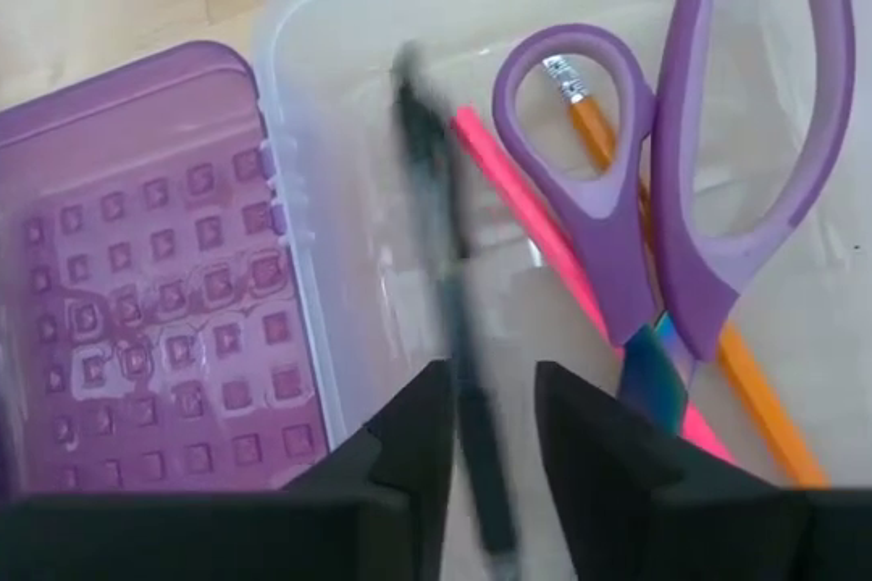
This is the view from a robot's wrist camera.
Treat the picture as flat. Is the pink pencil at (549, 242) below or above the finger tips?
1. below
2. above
2
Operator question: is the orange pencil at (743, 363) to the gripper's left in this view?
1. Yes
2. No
2
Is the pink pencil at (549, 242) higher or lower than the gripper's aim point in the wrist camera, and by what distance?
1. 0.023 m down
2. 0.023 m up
2
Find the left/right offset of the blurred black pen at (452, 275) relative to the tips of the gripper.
0.009 m to the left
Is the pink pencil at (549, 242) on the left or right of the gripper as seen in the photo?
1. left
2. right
2
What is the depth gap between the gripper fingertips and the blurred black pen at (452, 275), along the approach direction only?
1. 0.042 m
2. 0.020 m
1
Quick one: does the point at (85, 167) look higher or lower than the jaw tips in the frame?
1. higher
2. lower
1
